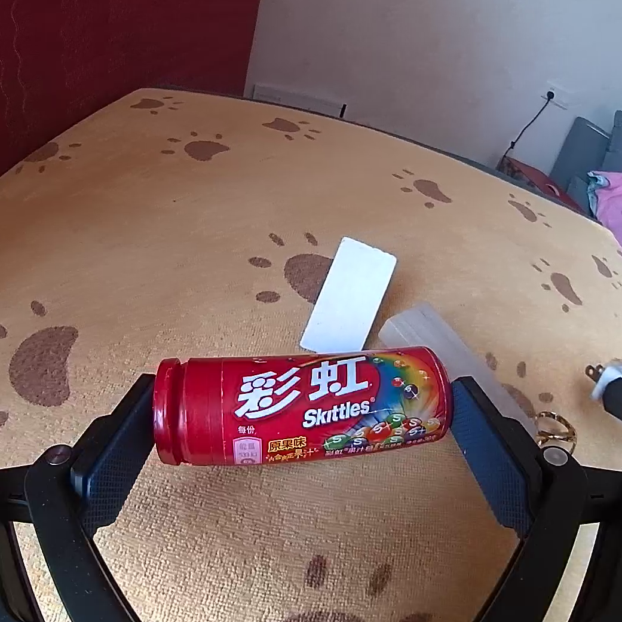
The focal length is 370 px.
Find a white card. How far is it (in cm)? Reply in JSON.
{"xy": [359, 275], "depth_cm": 17.8}
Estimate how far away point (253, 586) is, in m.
0.093
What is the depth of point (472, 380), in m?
0.103
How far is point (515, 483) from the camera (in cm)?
6.3
